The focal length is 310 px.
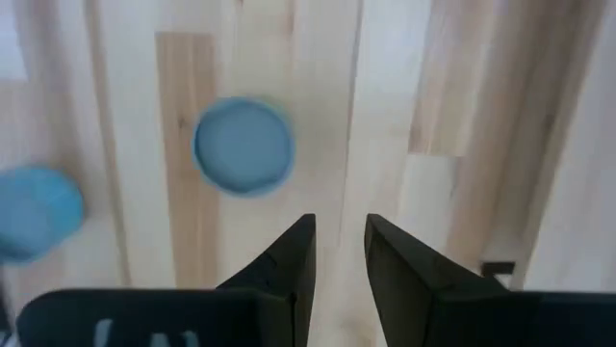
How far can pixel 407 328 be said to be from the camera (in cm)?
6.9

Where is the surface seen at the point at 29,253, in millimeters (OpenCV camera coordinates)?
(-194, 54, 212)

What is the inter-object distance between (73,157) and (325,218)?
7.51 inches

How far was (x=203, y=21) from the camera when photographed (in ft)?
0.653

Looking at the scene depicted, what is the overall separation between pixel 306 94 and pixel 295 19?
4.8cm

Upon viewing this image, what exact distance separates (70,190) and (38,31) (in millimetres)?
108

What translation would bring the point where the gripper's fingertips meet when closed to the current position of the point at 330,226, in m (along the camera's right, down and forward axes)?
(0.005, 0.022, 0.135)

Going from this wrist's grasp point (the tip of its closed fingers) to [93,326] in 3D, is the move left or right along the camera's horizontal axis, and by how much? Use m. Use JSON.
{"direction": "left", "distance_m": 0.035}

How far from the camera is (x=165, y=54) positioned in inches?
8.04

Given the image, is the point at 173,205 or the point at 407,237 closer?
the point at 407,237

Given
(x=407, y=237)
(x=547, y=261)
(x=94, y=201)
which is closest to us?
(x=407, y=237)

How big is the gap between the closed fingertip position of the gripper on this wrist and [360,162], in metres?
0.126

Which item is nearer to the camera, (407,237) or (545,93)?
(407,237)

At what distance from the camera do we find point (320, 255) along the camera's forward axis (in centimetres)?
25.2

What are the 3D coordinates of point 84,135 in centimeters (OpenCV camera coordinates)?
(-16.2, -2.8, 21.9)

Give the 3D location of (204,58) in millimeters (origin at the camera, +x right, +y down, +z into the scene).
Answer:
(-71, -77, 206)

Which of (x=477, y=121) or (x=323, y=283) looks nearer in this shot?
(x=477, y=121)

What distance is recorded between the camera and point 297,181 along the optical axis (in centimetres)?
23.3

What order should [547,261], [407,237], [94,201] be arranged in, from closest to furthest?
1. [407,237]
2. [547,261]
3. [94,201]

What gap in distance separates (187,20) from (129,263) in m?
0.191

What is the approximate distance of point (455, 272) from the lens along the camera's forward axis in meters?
0.065

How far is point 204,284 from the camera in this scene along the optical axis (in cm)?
25.7

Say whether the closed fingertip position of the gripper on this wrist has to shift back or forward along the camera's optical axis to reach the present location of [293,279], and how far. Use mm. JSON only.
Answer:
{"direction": "back", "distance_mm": 47}

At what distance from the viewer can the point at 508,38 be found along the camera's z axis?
0.681 feet

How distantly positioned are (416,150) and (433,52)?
0.223ft

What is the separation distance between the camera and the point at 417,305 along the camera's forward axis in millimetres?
64

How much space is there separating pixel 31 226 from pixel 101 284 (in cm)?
7.5
